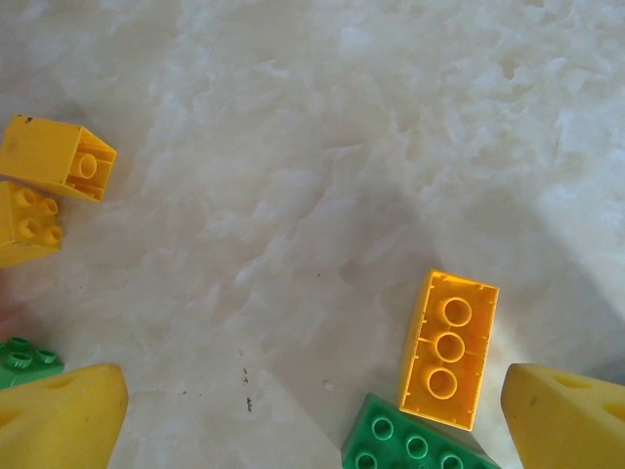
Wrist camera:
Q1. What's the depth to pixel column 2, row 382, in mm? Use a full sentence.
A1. The z-distance from the camera to pixel column 2, row 382 is 168 mm.

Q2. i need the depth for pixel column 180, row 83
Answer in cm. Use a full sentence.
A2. The estimated depth of pixel column 180, row 83 from the camera is 23 cm.

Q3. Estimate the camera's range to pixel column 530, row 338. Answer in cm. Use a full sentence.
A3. The depth of pixel column 530, row 338 is 19 cm.

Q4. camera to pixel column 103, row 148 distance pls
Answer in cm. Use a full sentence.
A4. Along the camera's viewing axis, pixel column 103, row 148 is 21 cm out.

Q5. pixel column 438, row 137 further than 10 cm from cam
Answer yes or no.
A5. Yes

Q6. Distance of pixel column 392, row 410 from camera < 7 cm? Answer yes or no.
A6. No

